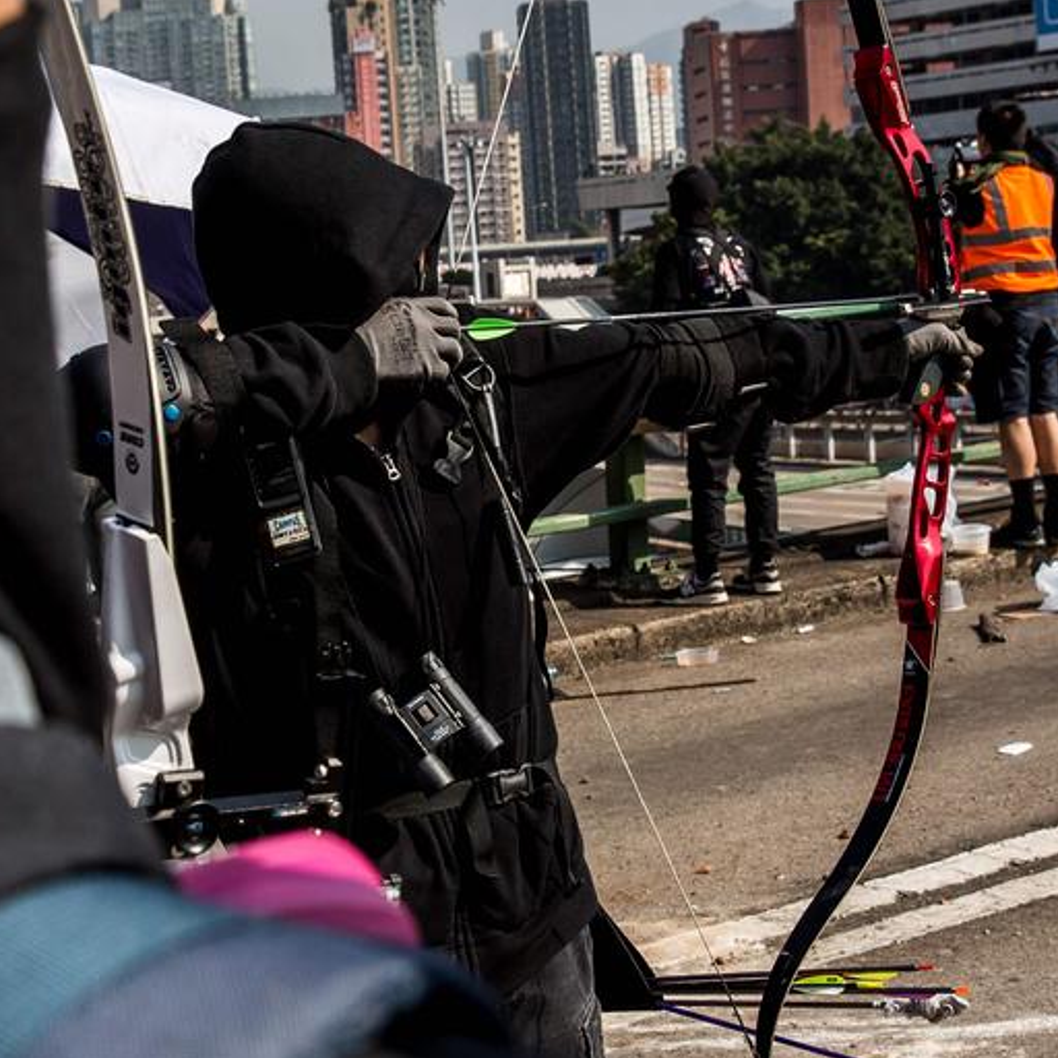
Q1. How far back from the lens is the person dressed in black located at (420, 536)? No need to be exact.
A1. The estimated depth of the person dressed in black located at (420, 536) from the camera is 358 centimetres.

